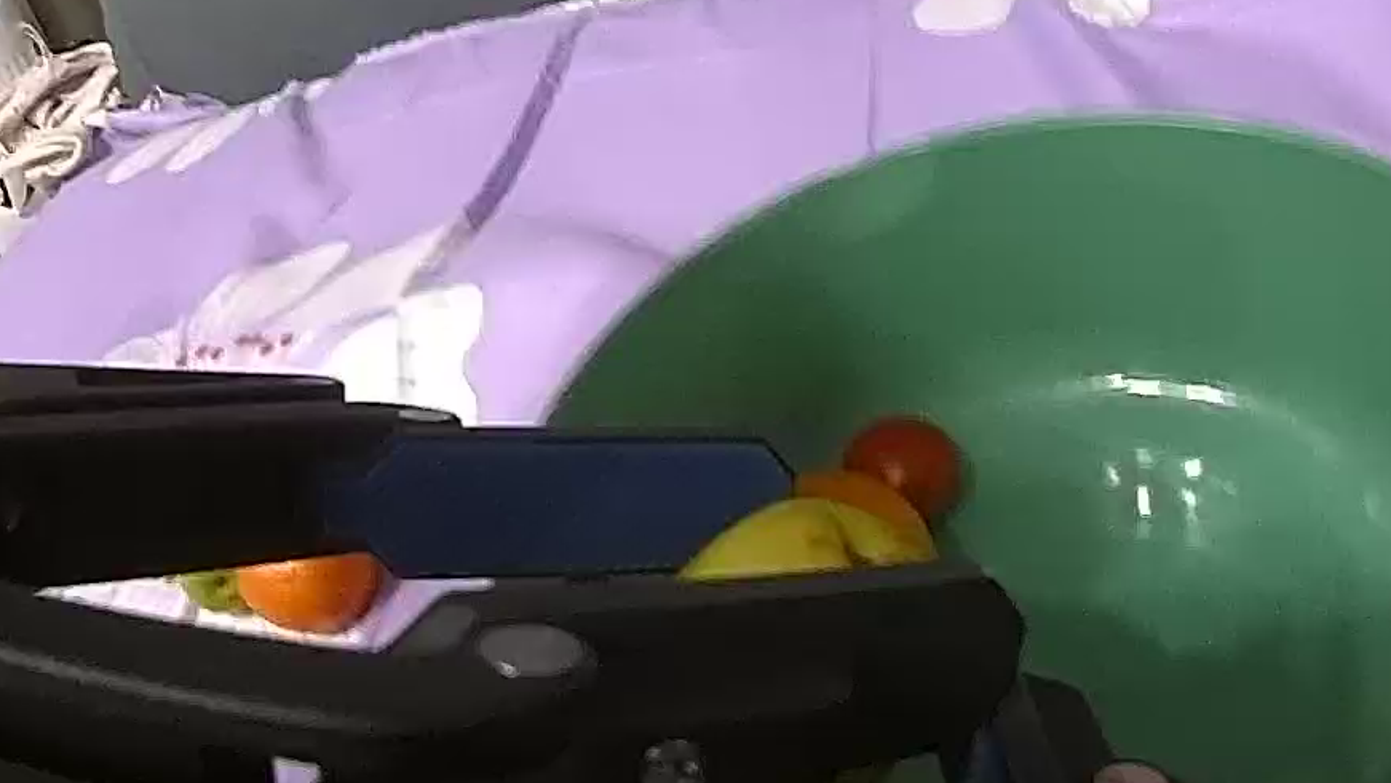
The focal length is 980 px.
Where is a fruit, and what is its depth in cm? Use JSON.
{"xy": [904, 454], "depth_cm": 22.7}
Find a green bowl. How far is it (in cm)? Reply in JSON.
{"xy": [1331, 491], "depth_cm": 20.2}
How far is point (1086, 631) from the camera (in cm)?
20.2
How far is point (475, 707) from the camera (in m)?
0.05
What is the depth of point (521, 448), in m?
0.11
